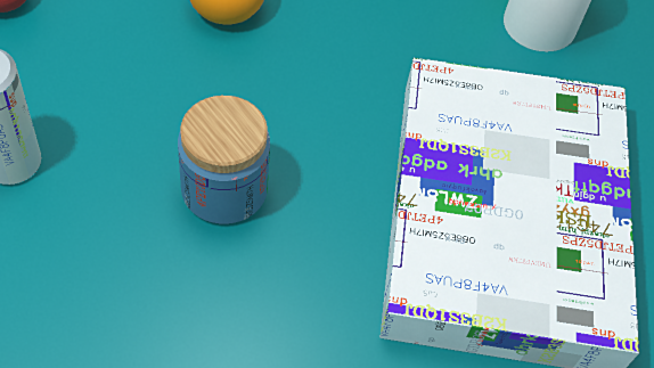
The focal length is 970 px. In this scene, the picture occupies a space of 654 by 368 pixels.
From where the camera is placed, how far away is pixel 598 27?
1.026 meters

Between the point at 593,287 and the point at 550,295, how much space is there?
36 millimetres

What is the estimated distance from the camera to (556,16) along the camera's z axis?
95.9cm

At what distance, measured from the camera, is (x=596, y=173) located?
34.01 inches

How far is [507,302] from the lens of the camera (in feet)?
2.584

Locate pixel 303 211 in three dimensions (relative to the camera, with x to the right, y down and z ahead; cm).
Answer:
(-2.1, 2.5, 87.5)

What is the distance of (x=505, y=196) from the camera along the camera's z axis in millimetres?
843

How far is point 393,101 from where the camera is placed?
95.1 cm

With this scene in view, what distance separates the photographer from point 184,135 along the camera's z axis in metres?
0.793

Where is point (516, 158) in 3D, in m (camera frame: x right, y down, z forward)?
(0.165, -0.022, 0.865)

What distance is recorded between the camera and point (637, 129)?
37.69 inches

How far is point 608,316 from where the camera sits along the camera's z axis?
78.9 centimetres

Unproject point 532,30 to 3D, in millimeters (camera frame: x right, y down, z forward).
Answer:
(203, -153, 982)
